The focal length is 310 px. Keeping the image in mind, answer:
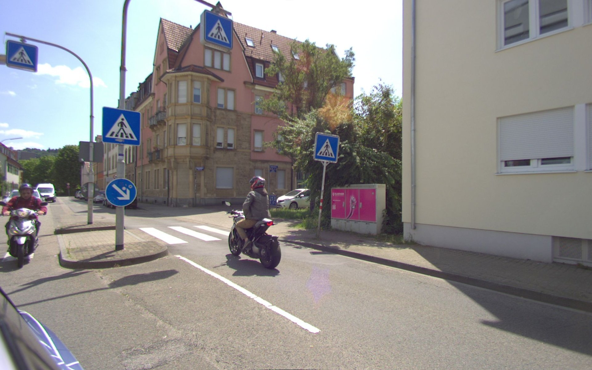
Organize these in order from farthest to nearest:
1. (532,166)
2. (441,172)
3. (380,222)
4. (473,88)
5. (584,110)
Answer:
(380,222), (441,172), (473,88), (532,166), (584,110)

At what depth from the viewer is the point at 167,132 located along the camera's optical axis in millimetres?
25769

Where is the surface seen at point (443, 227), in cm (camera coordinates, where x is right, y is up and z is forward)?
(391, -109, 792)

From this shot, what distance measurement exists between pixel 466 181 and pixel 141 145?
3460cm

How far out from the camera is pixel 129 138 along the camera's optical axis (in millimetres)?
39133

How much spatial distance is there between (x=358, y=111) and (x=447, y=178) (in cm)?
521

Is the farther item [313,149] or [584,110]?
[313,149]

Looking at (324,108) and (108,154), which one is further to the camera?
(108,154)

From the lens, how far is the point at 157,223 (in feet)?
34.9

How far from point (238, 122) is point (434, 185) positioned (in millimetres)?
21732

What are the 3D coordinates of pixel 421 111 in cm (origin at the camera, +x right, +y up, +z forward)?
(355, 192, 840)

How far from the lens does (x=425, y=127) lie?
827 cm

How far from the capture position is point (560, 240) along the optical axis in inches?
248

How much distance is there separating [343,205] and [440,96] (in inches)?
178

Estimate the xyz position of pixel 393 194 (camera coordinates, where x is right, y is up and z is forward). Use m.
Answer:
(3.39, -0.33, 10.15)

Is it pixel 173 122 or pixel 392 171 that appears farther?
pixel 173 122

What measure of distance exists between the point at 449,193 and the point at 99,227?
1000 cm

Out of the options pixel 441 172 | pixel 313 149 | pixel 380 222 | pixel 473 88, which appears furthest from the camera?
pixel 313 149

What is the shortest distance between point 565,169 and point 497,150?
127cm

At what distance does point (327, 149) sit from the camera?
9.30 metres

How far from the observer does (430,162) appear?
8.19m

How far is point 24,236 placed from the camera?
644 centimetres

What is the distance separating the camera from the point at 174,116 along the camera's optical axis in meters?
25.1
